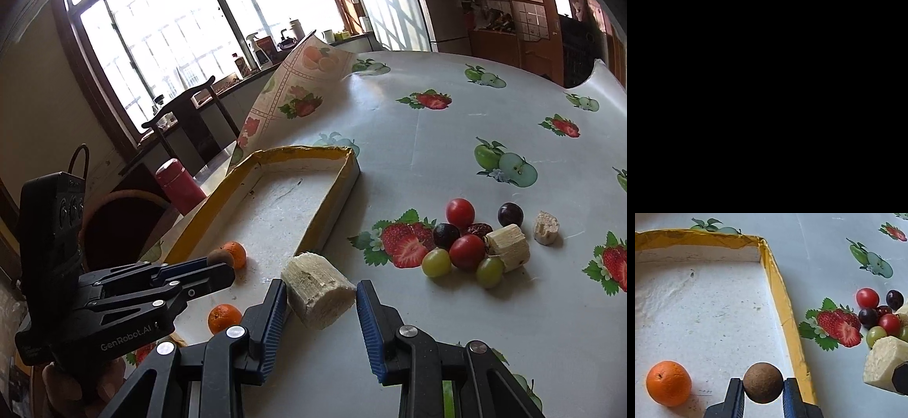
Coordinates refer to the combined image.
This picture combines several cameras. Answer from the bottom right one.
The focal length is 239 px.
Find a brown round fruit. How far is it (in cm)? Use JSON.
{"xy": [763, 388], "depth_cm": 11.0}
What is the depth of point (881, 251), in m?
0.376
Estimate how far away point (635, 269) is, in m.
0.244
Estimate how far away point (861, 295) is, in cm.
27.4
